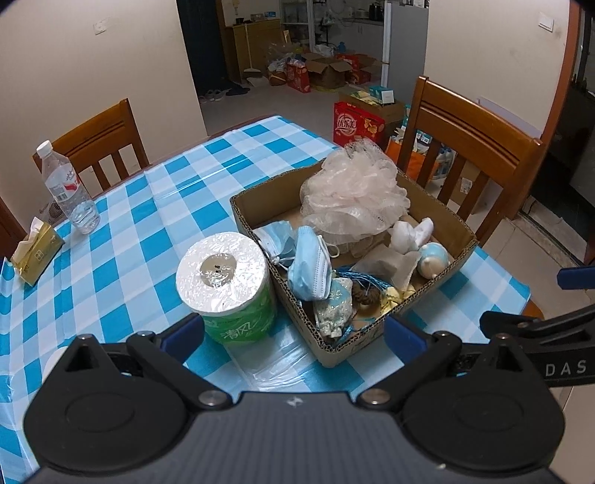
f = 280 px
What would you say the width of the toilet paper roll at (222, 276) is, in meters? About 0.092 m, judging by the image.
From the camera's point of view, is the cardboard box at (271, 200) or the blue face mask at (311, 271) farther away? The cardboard box sits farther back.
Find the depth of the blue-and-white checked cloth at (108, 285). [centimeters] I'd estimate 39.7 cm.
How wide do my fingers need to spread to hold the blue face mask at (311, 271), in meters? roughly 0.042 m
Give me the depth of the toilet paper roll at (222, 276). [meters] I'd say 0.274 m.
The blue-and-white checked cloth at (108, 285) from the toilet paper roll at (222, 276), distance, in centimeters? Estimated: 27.8 cm.
